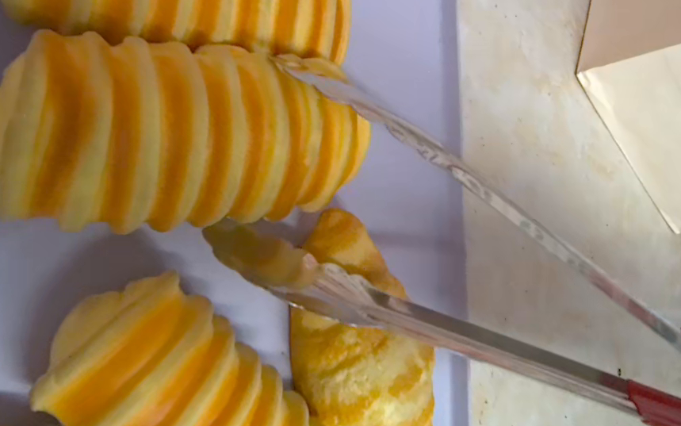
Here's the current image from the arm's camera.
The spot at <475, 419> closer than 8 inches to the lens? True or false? false
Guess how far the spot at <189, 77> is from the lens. approx. 6.9 inches
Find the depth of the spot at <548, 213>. approx. 17.3 inches
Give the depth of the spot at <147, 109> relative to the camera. approx. 6.5 inches
